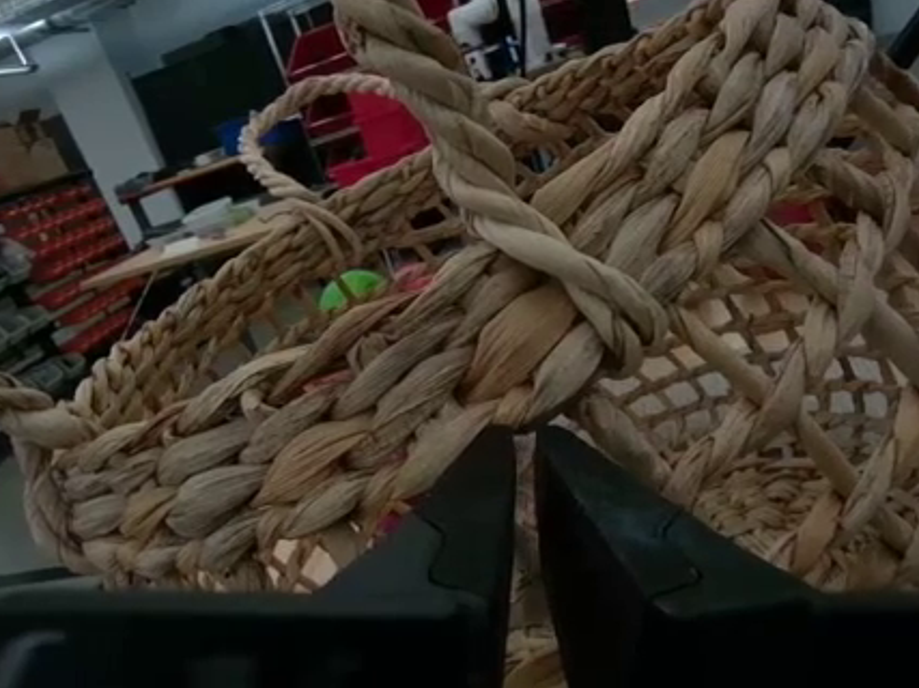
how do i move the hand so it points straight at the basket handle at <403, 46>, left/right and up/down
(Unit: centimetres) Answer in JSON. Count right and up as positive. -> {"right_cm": -2.2, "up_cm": 6.2}
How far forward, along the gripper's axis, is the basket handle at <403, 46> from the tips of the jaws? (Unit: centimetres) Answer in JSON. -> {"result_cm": 2.8}
